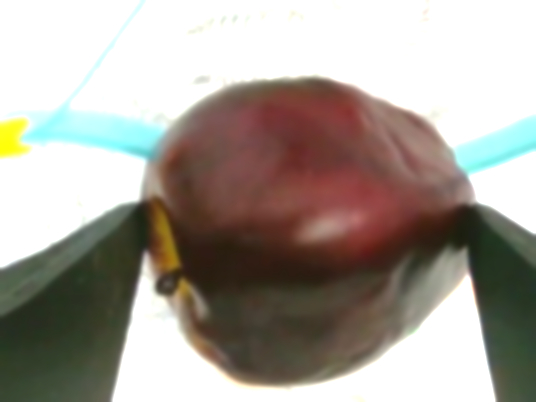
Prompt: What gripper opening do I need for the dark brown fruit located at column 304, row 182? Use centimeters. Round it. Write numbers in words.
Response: Eight centimetres.

